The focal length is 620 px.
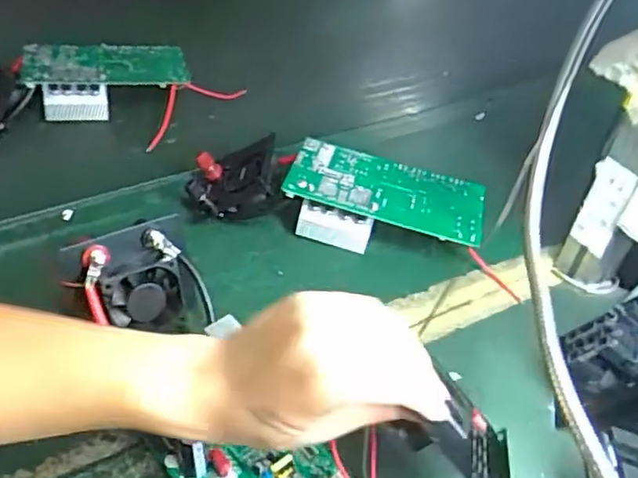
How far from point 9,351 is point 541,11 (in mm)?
1013

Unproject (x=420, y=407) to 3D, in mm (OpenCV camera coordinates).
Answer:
(54, 90, 332)

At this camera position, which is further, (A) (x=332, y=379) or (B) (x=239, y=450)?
(B) (x=239, y=450)

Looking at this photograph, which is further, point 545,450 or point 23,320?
point 545,450

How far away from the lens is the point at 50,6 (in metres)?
1.272

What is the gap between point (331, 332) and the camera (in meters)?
0.341

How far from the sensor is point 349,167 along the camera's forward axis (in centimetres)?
62.0

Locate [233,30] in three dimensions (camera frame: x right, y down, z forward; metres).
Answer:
(-0.176, -0.429, 1.282)

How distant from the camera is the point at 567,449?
1.539 ft

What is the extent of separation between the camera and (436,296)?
570mm

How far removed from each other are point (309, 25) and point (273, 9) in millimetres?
115

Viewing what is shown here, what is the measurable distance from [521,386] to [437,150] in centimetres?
40.4

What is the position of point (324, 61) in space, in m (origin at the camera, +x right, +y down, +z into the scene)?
(0.011, -0.340, 1.197)

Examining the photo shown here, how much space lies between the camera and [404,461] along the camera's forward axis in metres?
0.442

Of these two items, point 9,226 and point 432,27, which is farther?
point 432,27

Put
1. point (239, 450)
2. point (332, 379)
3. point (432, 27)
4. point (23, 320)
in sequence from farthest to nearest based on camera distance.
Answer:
point (432, 27) > point (239, 450) > point (23, 320) > point (332, 379)

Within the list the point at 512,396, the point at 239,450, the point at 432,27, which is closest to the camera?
the point at 239,450

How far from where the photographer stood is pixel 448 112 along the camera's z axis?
819 millimetres

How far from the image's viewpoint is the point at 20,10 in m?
1.258

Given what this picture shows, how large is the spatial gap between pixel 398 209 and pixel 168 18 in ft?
2.967

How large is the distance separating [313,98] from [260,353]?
906 mm

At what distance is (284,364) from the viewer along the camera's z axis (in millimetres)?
312

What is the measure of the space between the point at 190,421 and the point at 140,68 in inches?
21.99
